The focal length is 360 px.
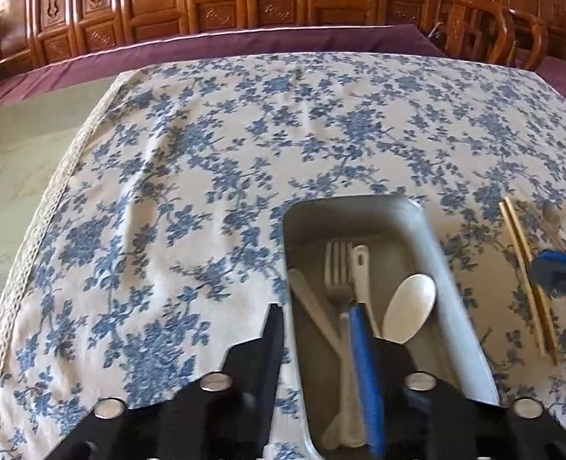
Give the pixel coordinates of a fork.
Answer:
[336,271]

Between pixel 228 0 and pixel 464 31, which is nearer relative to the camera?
pixel 464 31

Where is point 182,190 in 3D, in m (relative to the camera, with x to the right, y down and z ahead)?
(-0.115, -0.044, 0.392)

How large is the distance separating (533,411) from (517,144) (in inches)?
20.51

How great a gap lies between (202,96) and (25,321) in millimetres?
425

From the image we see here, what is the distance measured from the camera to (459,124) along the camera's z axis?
0.481 m

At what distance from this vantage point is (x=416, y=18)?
1.139 m

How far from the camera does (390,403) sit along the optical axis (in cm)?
7.1

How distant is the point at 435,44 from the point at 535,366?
3.817ft

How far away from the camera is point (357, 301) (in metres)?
0.287

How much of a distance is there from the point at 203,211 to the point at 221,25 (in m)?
1.092

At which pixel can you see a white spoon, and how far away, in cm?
(411, 300), 26.7 cm

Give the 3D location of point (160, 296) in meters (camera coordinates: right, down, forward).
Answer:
(-0.109, 0.058, 0.299)

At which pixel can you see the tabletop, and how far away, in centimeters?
(181, 203), 38.0 centimeters

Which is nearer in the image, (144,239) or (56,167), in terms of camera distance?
(144,239)

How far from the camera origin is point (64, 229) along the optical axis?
0.357 metres

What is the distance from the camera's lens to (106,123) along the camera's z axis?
0.506m

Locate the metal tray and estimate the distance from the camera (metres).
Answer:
(458, 312), 0.227 metres

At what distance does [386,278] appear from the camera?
11.92 inches

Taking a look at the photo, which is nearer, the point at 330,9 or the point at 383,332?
the point at 383,332

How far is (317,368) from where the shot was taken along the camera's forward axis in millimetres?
253
